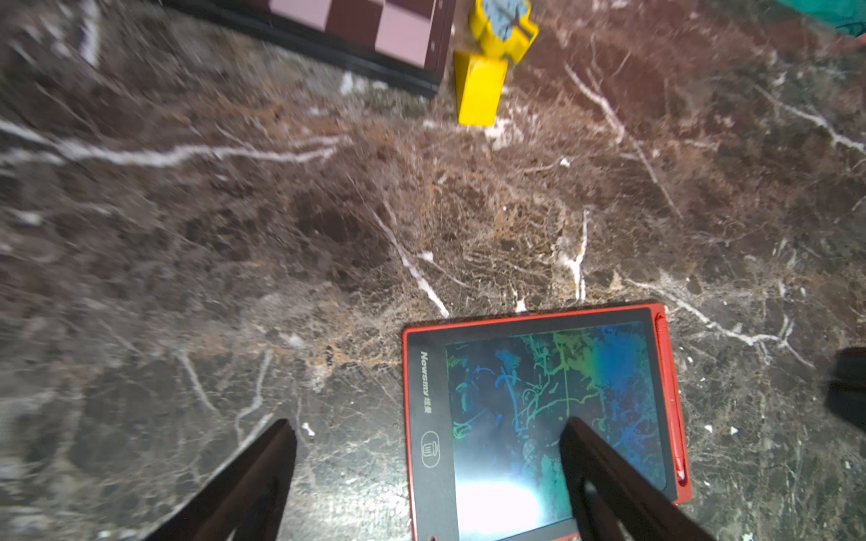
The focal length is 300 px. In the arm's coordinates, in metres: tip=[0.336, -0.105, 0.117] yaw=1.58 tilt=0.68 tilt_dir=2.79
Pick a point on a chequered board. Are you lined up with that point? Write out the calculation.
Chequered board: at (395, 27)
Spot straight below the gripper: (383, 374)
Error right in the picture ≈ 0.000 m
Error up in the picture ≈ 0.210 m
Picture right, in the arm's axes = (cos(yaw), sin(yaw)) = (cos(1.58), sin(1.58)) = (-0.009, 1.000)
Picture up, in the arm's axes = (-sin(yaw), cos(yaw)) = (-1.000, -0.009)
Move = error right × picture right + error up × picture up = 0.000 × (-0.009, 1.000) + 0.210 × (-1.000, -0.009) = (-0.210, -0.002) m
New position = tip + move = (0.336, -0.105) + (-0.210, -0.002) = (0.126, -0.107) m
Length of the move = √((-0.210)² + (-0.002)²) = 0.210 m
Lined up (within 0.02 m)? 0.210 ≥ 0.02, so no
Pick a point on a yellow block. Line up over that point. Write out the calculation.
Yellow block: at (479, 72)
Spot straight below the gripper: (383, 374)
Error right in the picture ≈ 0.061 m
Error up in the picture ≈ 0.193 m
Picture right, in the arm's axes = (cos(yaw), sin(yaw)) = (cos(1.58), sin(1.58)) = (-0.009, 1.000)
Picture up, in the arm's axes = (-sin(yaw), cos(yaw)) = (-1.000, -0.009)
Move = error right × picture right + error up × picture up = 0.061 × (-0.009, 1.000) + 0.193 × (-1.000, -0.009) = (-0.194, 0.059) m
New position = tip + move = (0.336, -0.105) + (-0.194, 0.059) = (0.142, -0.046) m
Length of the move = √((-0.194)² + 0.059²) = 0.203 m
Already lined up (within 0.02 m)? 0.203 ≥ 0.02, so no
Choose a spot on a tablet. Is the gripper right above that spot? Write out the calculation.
Tablet: at (497, 378)
Spot straight below the gripper: (383, 374)
Error right in the picture ≈ 0.078 m
Error up in the picture ≈ -0.006 m
Picture right, in the arm's axes = (cos(yaw), sin(yaw)) = (cos(1.58), sin(1.58)) = (-0.009, 1.000)
Picture up, in the arm's axes = (-sin(yaw), cos(yaw)) = (-1.000, -0.009)
Move = error right × picture right + error up × picture up = 0.078 × (-0.009, 1.000) + (-0.006) × (-1.000, -0.009) = (0.005, 0.078) m
New position = tip + move = (0.336, -0.105) + (0.005, 0.078) = (0.341, -0.027) m
Length of the move = √(0.005² + 0.078²) = 0.078 m
Lined up (within 0.02 m)? 0.078 ≥ 0.02, so no
